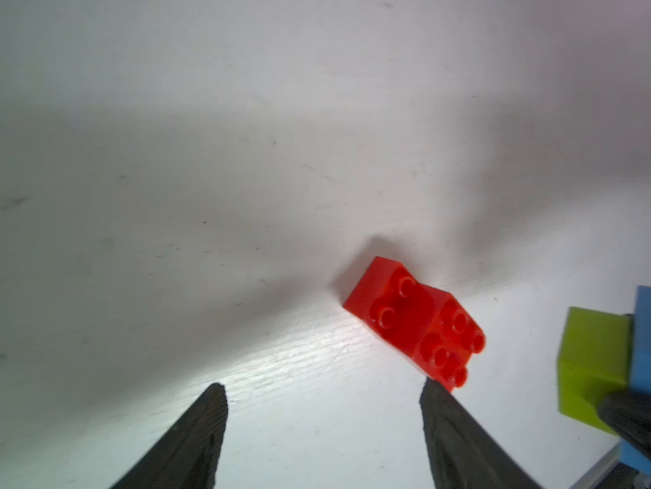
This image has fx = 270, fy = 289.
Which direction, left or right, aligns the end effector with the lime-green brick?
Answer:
Right.
